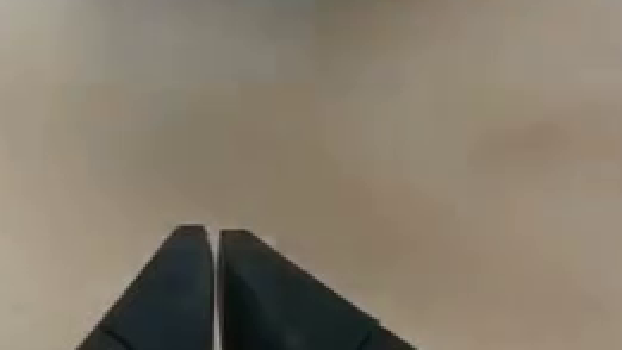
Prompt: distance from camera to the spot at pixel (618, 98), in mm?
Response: The spot at pixel (618, 98) sits about 167 mm away.

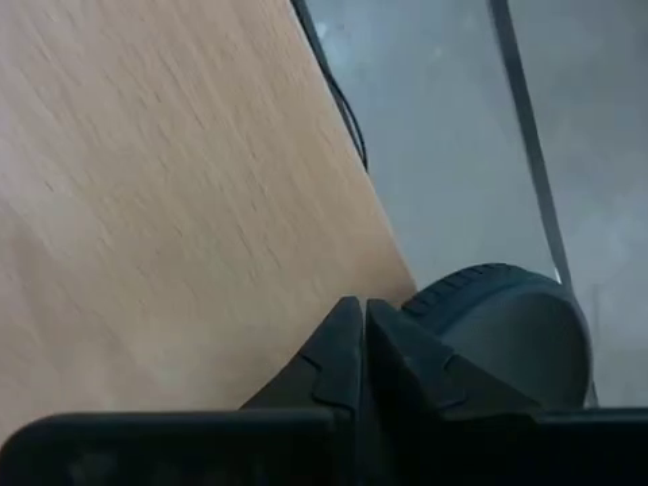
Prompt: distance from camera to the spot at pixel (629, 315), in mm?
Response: The spot at pixel (629, 315) sits about 1966 mm away.

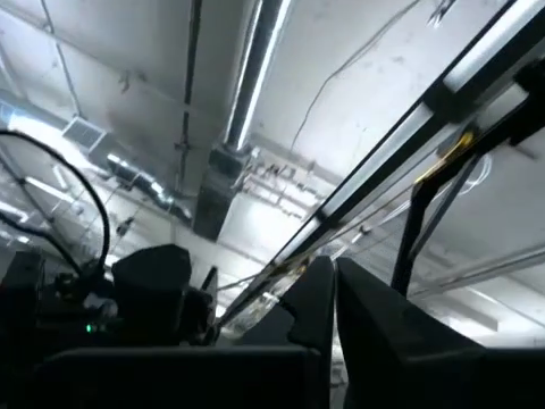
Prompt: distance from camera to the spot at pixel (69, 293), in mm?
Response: The spot at pixel (69, 293) sits about 345 mm away.

